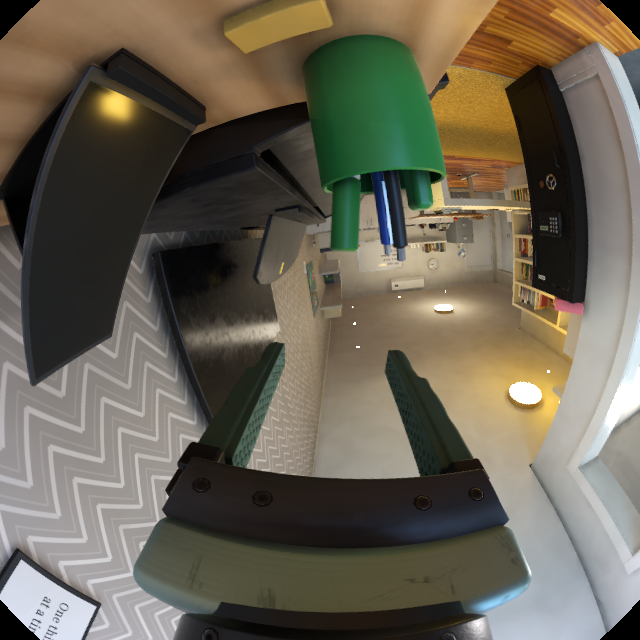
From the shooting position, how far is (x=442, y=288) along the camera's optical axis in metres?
5.993

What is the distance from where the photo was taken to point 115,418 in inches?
12.22

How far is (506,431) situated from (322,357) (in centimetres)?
218.3

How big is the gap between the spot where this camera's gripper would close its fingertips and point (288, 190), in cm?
29.1

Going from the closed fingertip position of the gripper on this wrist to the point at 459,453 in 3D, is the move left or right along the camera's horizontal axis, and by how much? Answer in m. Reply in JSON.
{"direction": "right", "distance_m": 0.038}

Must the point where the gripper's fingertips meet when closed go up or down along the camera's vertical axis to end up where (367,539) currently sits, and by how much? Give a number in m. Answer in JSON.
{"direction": "down", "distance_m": 0.019}

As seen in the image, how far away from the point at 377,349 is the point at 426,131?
3499mm

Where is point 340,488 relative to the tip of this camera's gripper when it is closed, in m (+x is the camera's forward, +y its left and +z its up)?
(-0.115, 0.006, -0.015)

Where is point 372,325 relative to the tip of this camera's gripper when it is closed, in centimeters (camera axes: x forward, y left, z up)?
(420.7, -89.9, -7.0)

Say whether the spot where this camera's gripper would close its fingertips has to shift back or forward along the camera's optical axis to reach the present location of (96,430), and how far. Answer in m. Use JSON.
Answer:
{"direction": "forward", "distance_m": 0.098}

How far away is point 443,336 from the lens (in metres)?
3.491

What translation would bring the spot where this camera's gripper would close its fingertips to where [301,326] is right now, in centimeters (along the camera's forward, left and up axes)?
(186.2, 15.7, -2.7)

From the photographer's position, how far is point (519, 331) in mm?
3104

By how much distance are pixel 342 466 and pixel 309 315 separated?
141.3cm

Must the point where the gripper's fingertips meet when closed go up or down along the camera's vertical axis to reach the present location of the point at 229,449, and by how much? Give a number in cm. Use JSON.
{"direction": "down", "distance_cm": 1.7}

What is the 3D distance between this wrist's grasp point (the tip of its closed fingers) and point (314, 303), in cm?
261.5

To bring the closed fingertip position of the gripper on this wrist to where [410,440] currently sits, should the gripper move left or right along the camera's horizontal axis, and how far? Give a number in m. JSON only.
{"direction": "right", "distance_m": 0.029}

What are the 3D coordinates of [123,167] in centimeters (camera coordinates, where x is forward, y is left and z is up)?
(11.5, 13.3, 10.3)

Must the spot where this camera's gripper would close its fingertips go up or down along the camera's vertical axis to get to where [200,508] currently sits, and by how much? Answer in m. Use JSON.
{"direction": "down", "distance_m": 0.016}

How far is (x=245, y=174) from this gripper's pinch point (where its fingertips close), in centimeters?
19.6
